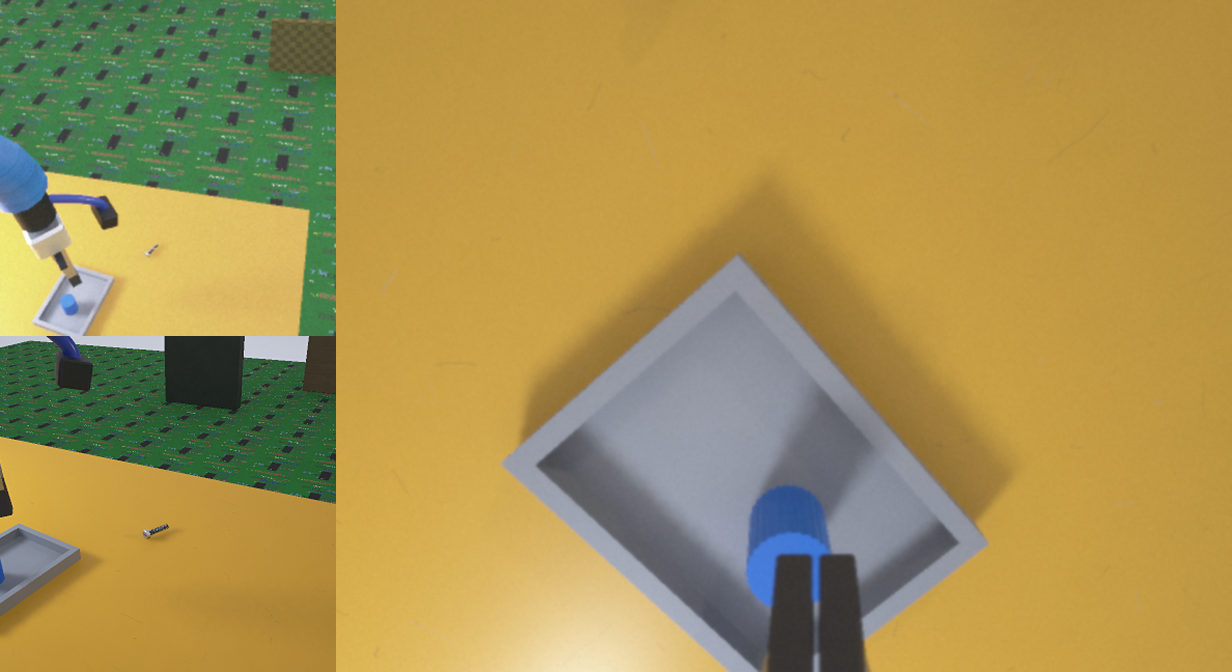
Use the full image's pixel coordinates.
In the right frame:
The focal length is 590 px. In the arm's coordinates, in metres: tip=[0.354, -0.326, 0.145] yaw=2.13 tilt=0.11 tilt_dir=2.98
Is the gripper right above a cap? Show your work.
Cap: at (782, 532)
Going straight down, the gripper lands at: (798, 448)
Error right in the image ≈ -0.006 m
Error up in the image ≈ -0.014 m
Image right, in the arm's axes = (cos(yaw), sin(yaw)) = (cos(2.13), sin(2.13)) = (-0.531, 0.848)
Image up, in the arm's axes = (-sin(yaw), cos(yaw)) = (-0.848, -0.531)
Move = error right × image right + error up × image up = -0.006 × (-0.531, 0.848) + (-0.014) × (-0.848, -0.531) = (0.015, 0.002) m
Target = tip + move = (0.354, -0.326) + (0.015, 0.002) = (0.369, -0.324) m
Distance to move = √(0.015² + 0.002²) = 0.015 m
Lined up (within 0.02 m)? 0.015 < 0.02, so yes
